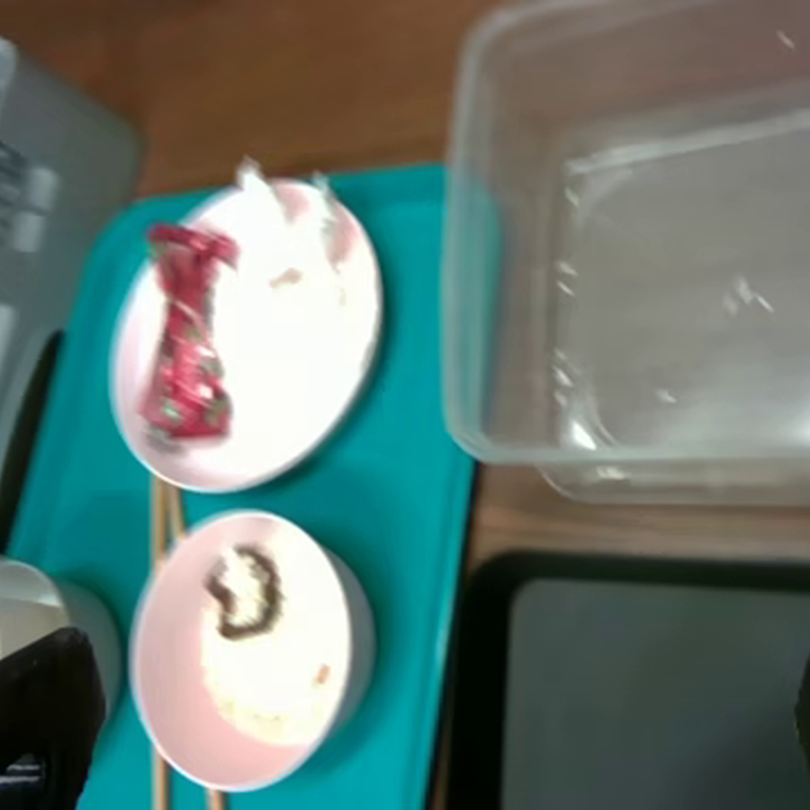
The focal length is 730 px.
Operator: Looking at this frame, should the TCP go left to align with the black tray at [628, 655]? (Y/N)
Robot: N.
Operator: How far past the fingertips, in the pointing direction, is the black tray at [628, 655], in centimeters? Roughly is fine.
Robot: 16 cm.
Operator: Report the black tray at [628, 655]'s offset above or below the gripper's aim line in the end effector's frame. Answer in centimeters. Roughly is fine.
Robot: 15 cm down.
